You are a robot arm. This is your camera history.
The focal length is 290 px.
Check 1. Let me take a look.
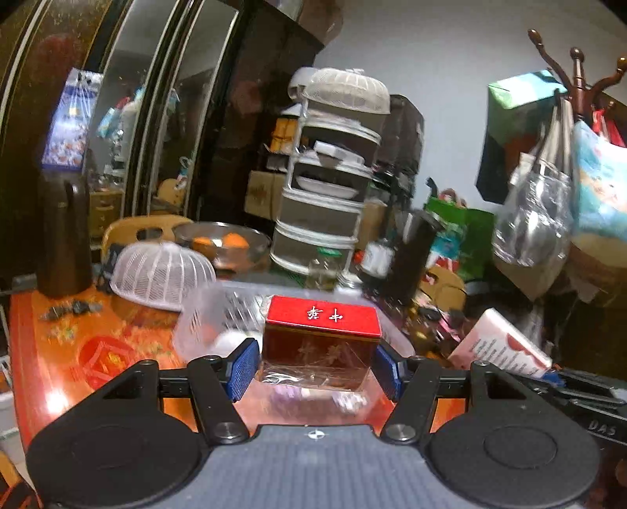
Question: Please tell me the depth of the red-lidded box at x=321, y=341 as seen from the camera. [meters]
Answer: 0.131

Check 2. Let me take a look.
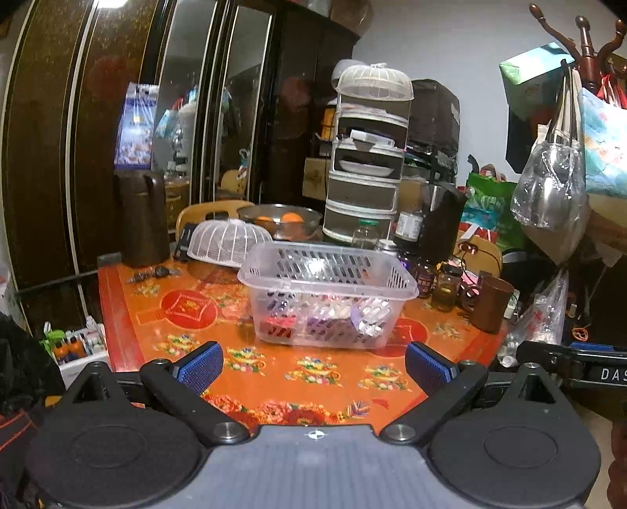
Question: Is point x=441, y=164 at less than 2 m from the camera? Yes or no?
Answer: Yes

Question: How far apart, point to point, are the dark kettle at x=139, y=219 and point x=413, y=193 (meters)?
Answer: 1.047

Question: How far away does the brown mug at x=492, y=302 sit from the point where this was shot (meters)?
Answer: 0.572

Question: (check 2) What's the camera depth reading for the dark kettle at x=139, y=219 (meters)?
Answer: 0.672

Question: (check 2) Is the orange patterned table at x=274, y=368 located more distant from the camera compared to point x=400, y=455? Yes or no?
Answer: Yes

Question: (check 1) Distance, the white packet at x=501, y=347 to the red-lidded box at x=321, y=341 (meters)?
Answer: 0.140

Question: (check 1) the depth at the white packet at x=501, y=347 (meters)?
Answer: 0.174

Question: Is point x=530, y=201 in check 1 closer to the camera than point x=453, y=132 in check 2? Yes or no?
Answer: Yes

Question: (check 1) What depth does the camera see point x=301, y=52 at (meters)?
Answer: 1.387

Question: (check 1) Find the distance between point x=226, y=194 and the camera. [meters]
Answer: 1.403

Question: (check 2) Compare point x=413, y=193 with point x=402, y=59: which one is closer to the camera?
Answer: point x=413, y=193

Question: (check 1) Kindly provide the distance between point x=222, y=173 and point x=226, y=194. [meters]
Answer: 0.118

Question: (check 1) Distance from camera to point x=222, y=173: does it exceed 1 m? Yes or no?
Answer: Yes

